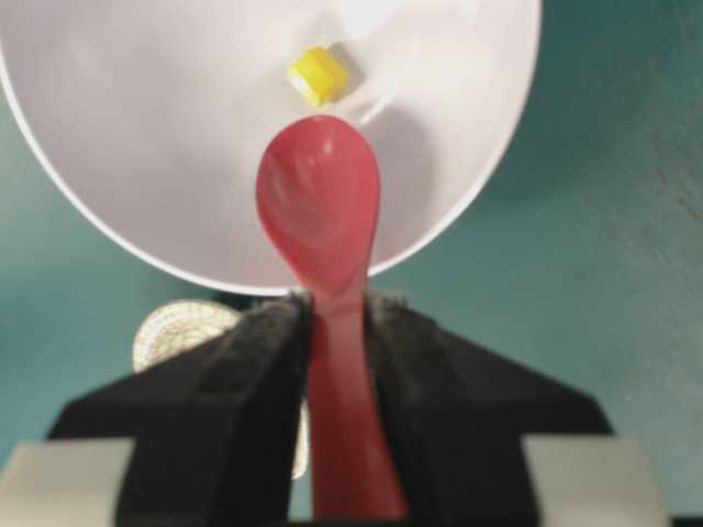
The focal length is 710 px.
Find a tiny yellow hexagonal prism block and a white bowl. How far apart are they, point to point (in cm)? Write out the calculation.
Tiny yellow hexagonal prism block: at (315, 74), depth ≈ 21.3 cm
White bowl: at (149, 104), depth ≈ 21.6 cm
Gap in the image plane ≈ 5.1 cm
Depth gap = 21.6 − 21.3 = 0.3 cm
Total distance = √(gap in the image plane² + depth gap²) = √(5.1² + 0.3²) = 5.1 cm
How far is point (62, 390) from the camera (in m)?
0.310
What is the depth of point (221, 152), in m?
0.220
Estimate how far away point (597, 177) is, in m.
0.226
